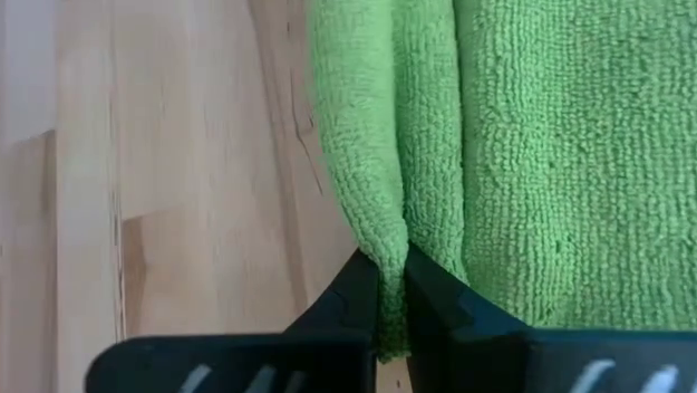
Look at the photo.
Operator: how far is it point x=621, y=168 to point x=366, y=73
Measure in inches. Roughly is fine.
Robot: 3
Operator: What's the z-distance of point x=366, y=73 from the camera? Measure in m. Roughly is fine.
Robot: 0.10
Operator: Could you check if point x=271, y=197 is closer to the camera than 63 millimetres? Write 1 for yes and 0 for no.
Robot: 0
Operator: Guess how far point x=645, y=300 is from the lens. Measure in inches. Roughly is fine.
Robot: 3
